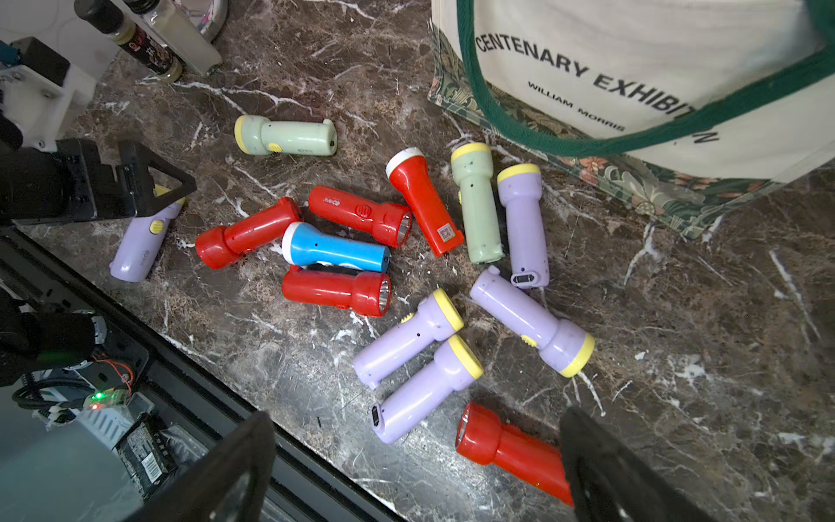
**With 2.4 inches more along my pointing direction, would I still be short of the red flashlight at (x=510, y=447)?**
yes

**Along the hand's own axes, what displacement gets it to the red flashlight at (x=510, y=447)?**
It's 3.3 inches to the right, 6.9 inches down and 4.2 inches forward.

